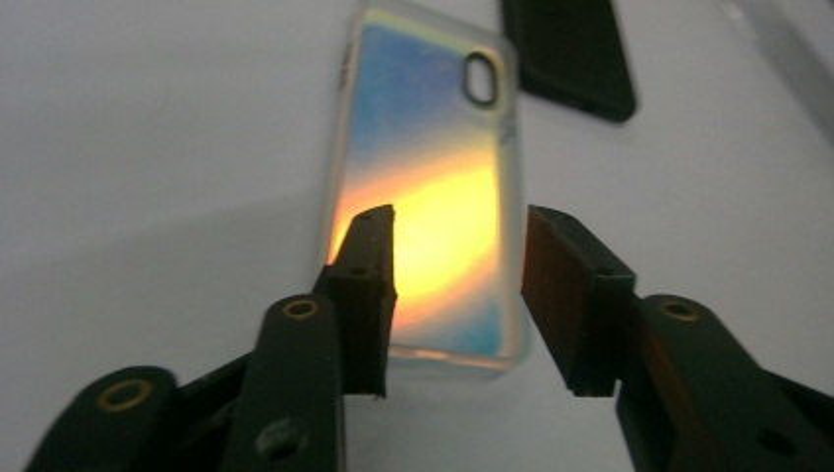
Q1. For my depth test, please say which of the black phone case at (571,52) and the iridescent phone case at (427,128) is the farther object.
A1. The black phone case is the farther one.

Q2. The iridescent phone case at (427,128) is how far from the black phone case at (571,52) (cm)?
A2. About 9.9 centimeters.

